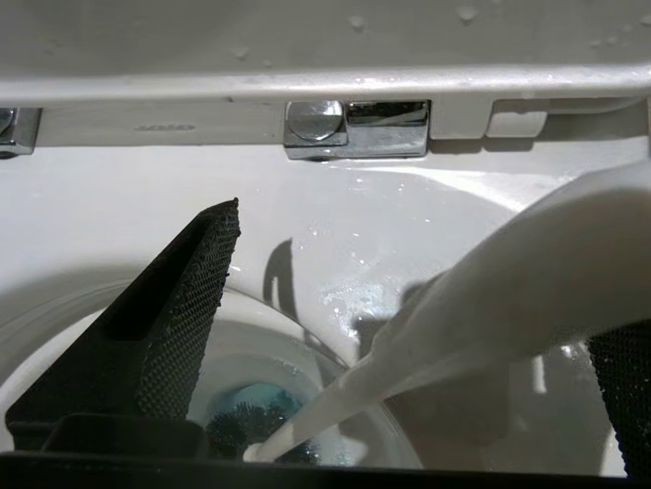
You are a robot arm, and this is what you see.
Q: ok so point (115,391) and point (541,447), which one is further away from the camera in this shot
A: Point (541,447)
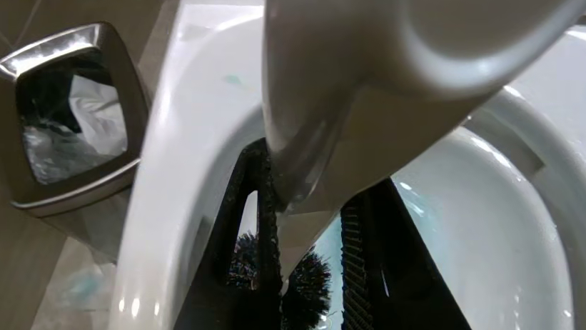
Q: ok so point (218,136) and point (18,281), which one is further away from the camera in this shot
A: Point (18,281)
